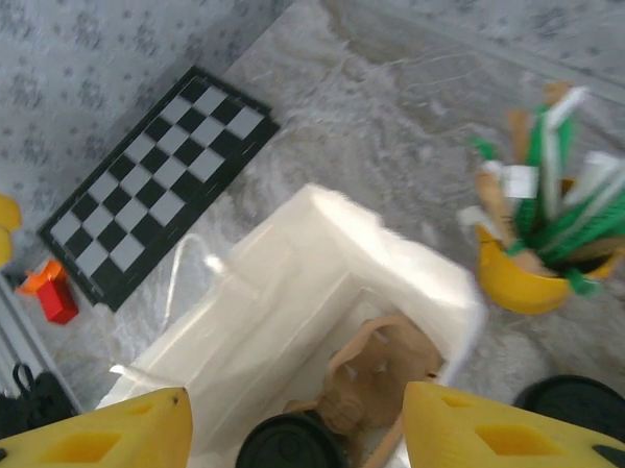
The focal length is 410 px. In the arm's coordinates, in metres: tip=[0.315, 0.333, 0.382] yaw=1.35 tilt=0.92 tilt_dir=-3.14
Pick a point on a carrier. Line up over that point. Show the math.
Carrier: pixel (375, 376)
Going straight down, the gripper lands at: (397, 432)
Gap right in the picture ≈ -0.016 m
Gap up in the picture ≈ 0.054 m
Picture right, in the arm's axes = (cos(yaw), sin(yaw)) = (cos(1.35), sin(1.35)) = (0.219, 0.976)
Picture up, in the arm's axes = (-sin(yaw), cos(yaw)) = (-0.976, 0.219)
Move = gap right · picture right + gap up · picture up = -0.016 · (0.219, 0.976) + 0.054 · (-0.976, 0.219) = (-0.056, -0.004) m
Target = tip + move = (0.315, 0.333) + (-0.056, -0.004) = (0.259, 0.329) m
Distance to move = √((-0.056)² + (-0.004)²) = 0.056 m
Lined up already (within 0.02 m)? 0.056 ≥ 0.02, so no
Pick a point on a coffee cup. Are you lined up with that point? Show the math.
Coffee cup: pixel (292, 458)
Going straight down, the gripper lands at: (397, 432)
Gap right in the picture ≈ -0.069 m
Gap up in the picture ≈ -0.018 m
Picture right, in the arm's axes = (cos(yaw), sin(yaw)) = (cos(1.35), sin(1.35)) = (0.219, 0.976)
Picture up, in the arm's axes = (-sin(yaw), cos(yaw)) = (-0.976, 0.219)
Move = gap right · picture right + gap up · picture up = -0.069 · (0.219, 0.976) + (-0.018) · (-0.976, 0.219) = (0.002, -0.071) m
Target = tip + move = (0.315, 0.333) + (0.002, -0.071) = (0.317, 0.262) m
Distance to move = √(0.002² + (-0.071)²) = 0.071 m
Lined up (within 0.02 m)? 0.071 ≥ 0.02, so no
